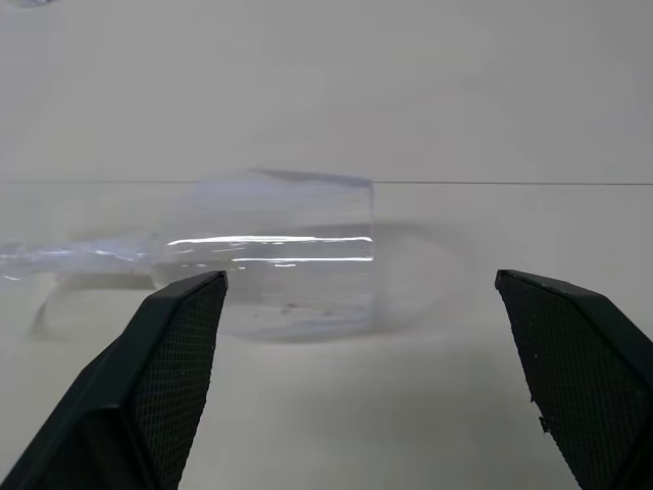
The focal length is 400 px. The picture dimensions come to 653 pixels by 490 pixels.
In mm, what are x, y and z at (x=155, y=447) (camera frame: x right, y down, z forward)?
(-25, 32, 62)

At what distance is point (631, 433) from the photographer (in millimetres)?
59

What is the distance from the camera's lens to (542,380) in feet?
0.27

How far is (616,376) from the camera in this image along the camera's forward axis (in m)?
0.06

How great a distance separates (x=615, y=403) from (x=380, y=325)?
11.7 centimetres

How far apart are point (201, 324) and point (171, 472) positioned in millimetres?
27

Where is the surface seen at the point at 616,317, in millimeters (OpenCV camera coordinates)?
(52, 13, 70)

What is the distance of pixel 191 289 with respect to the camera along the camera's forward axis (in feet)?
0.26

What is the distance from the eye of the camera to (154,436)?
0.203ft

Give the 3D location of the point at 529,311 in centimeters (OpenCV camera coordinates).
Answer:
(4.6, 1.5, 8.7)

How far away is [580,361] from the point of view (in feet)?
0.23

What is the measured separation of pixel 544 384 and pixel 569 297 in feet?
0.06

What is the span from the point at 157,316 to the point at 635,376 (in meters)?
0.08

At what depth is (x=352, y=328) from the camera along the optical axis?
0.577ft

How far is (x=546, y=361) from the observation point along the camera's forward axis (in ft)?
0.26

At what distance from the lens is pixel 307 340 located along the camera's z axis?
0.558 feet

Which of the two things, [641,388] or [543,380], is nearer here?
[641,388]

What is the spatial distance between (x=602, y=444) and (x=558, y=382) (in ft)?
0.04
